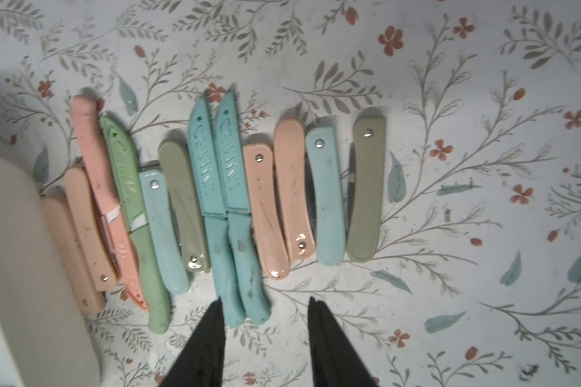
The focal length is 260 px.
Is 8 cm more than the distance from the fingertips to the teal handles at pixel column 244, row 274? no
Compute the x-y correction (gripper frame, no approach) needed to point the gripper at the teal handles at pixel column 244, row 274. left by 2.1 cm; down by 7.1 cm
